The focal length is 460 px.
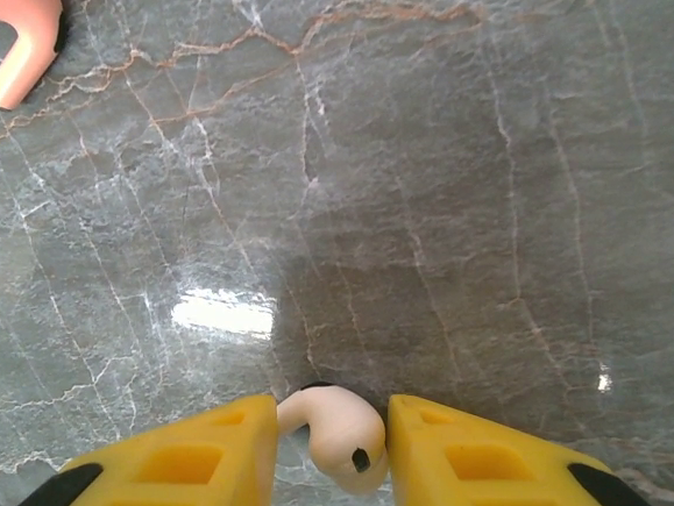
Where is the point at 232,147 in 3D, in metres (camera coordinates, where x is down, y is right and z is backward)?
(-0.020, -0.020, -0.086)

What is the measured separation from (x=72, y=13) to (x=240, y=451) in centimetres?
8.8

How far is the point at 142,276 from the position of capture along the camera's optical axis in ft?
0.328

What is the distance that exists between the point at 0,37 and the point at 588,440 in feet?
0.464

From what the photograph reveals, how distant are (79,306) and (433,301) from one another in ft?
0.270

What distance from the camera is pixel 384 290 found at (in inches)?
3.40

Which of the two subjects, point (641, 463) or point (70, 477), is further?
point (641, 463)

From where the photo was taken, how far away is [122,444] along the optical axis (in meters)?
0.069

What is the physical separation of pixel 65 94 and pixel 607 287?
0.361ft

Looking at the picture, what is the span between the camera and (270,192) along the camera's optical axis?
8.7 centimetres

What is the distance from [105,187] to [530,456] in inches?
3.70

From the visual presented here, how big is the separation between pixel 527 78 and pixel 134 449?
83 mm

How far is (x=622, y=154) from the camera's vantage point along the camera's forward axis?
0.230ft

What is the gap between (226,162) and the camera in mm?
87

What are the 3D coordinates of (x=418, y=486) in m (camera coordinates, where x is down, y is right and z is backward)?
(0.034, 0.012, -0.067)

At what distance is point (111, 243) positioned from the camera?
0.100 m

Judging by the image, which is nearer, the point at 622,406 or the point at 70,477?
the point at 70,477

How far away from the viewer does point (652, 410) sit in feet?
0.261

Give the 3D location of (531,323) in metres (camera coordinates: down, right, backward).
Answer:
(0.013, 0.034, -0.081)

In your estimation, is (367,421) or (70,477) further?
(367,421)

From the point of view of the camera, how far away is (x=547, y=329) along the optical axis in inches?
3.17
